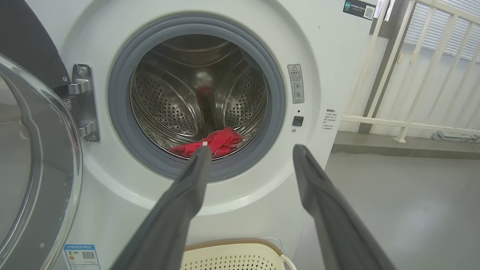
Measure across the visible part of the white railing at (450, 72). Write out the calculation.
True size ≈ 87.3 cm
Edge pixels: (433, 130), (468, 13)
Apparent size = sqrt((468 - 433)^2 + (130 - 13)^2) = 122 px
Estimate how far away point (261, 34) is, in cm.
37.6
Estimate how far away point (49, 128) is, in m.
0.223
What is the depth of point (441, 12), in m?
1.334
